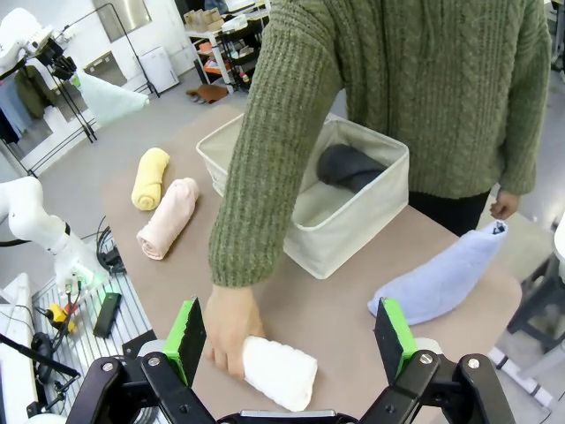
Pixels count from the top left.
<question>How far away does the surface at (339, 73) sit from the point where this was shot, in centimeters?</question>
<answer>52.4 centimeters</answer>
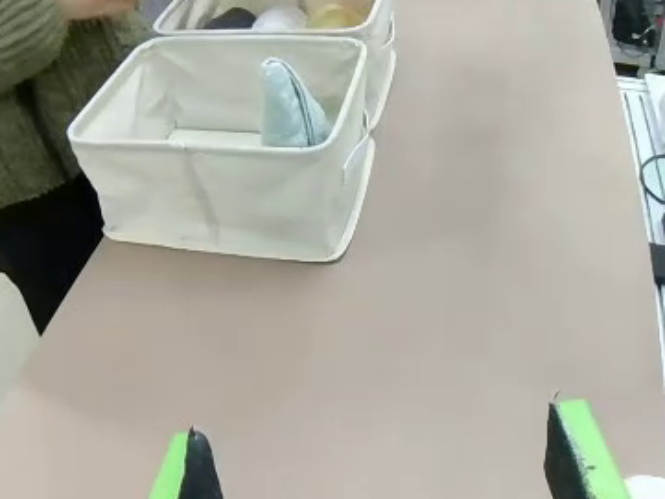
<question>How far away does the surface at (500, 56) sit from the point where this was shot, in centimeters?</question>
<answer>95.2 centimeters</answer>
